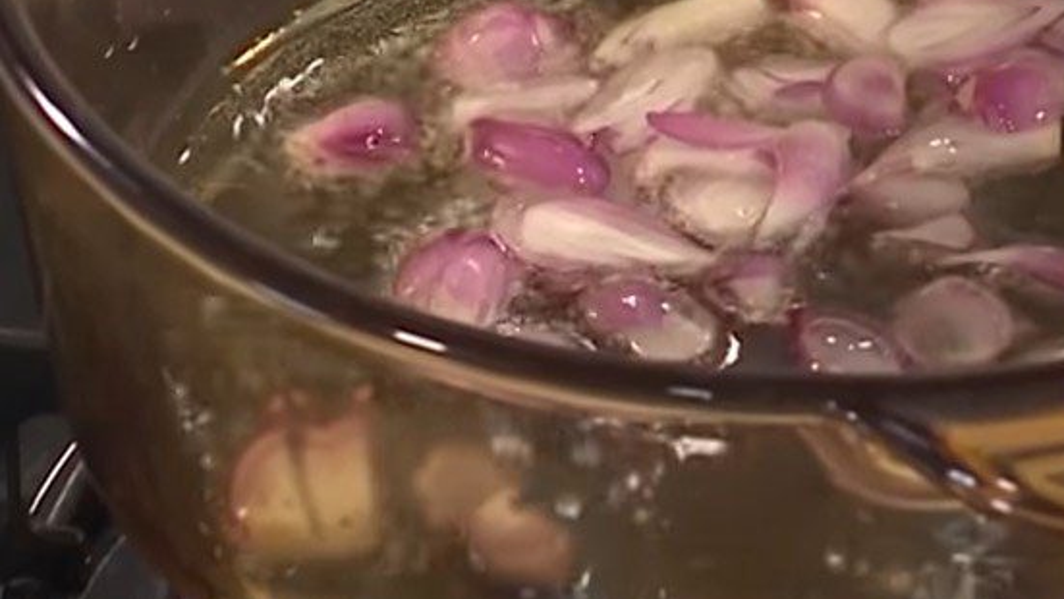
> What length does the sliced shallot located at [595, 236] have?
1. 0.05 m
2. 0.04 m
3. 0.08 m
2. 0.04 m
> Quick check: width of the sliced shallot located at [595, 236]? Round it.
0.01 m
